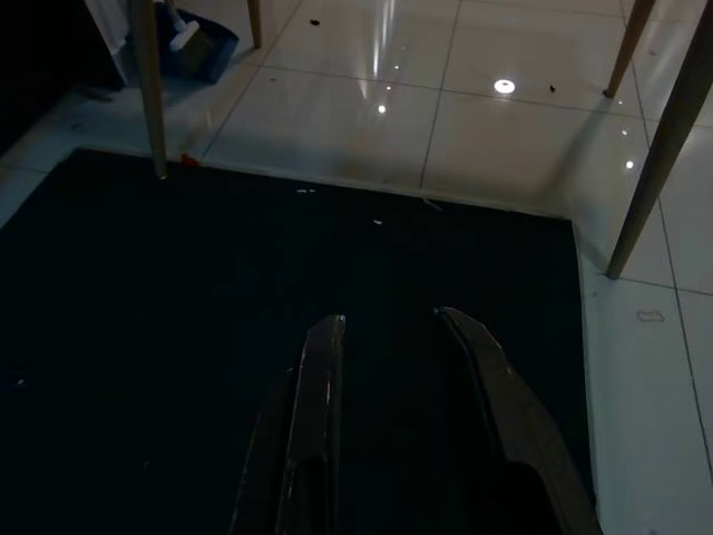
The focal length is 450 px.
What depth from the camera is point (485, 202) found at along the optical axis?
1085 millimetres

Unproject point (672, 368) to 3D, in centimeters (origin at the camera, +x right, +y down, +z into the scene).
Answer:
(59.3, 20.0, 86.5)

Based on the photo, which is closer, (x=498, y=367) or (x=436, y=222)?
(x=498, y=367)

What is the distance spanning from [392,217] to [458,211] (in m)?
0.156

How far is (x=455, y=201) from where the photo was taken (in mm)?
1087

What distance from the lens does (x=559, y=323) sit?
0.904 meters

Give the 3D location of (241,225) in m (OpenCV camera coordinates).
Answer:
(-0.271, -0.085, 1.046)

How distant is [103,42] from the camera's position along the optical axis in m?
1.252

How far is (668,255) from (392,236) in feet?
1.997

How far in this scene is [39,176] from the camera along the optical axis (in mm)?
1150

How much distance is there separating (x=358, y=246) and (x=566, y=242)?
46.3 centimetres

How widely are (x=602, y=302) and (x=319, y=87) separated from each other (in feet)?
3.121

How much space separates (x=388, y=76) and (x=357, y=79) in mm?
95

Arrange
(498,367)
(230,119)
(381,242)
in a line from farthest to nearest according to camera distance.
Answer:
(230,119) → (381,242) → (498,367)

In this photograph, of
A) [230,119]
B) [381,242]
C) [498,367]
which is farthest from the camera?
[230,119]

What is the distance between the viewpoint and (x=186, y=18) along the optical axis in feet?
4.620

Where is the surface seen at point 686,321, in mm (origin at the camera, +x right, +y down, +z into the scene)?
(658, 118, 918)

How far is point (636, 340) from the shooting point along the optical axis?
2.934 feet

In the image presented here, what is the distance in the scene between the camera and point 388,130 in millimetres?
1239

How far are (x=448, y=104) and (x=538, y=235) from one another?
1.635 feet

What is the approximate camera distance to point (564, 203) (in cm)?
108.6

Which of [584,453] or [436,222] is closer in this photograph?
[584,453]
